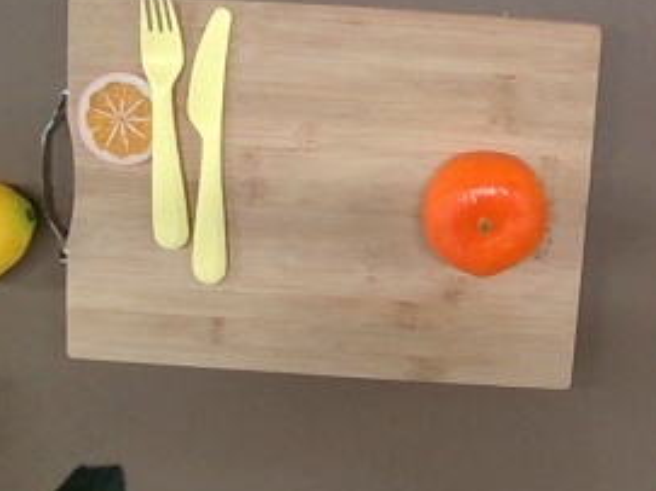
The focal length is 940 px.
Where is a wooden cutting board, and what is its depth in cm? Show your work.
Pixel: (347, 97)
Opposite edges: (77, 174), (586, 207)
Span in the image = √((586 − 77)² + (207 − 174)²) = 510 px
True span ≈ 32.0 cm
Distance = focal length × true span ÷ span in the image = 940 × 32.0 ÷ 510 = 59.0 cm
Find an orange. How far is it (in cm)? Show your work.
Pixel: (487, 204)
Opposite edges: (424, 212), (548, 212)
Span in the image = 548 − 424 = 124 px
True span ≈ 7.2 cm
Distance = focal length × true span ÷ span in the image = 940 × 7.2 ÷ 124 = 54.6 cm
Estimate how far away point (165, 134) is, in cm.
57.8
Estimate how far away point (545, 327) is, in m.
0.605
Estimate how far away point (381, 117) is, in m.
0.585
